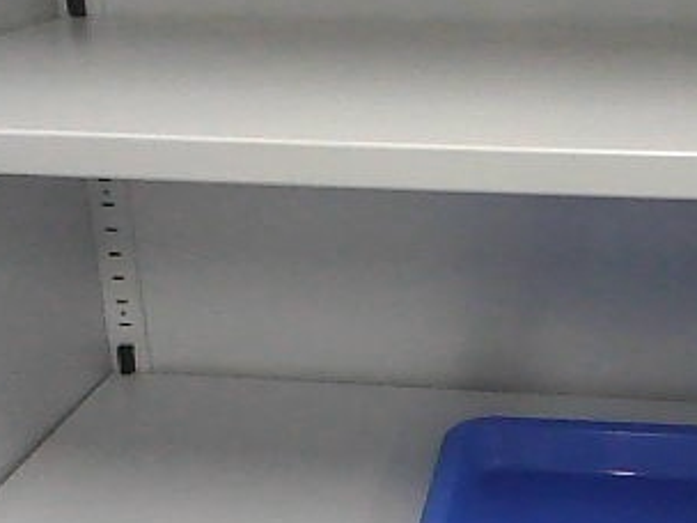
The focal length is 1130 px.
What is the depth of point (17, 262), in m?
0.775
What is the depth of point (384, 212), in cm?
86.7
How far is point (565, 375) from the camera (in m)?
0.907
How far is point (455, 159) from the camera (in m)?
0.474
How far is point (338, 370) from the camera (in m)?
0.927
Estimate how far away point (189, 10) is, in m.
0.817
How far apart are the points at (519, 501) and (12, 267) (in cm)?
38.1
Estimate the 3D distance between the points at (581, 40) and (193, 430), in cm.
39.7
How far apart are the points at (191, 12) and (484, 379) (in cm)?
35.1
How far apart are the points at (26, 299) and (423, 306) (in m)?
0.292
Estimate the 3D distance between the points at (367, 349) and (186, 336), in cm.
15.0
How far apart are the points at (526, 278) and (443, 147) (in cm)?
40.8
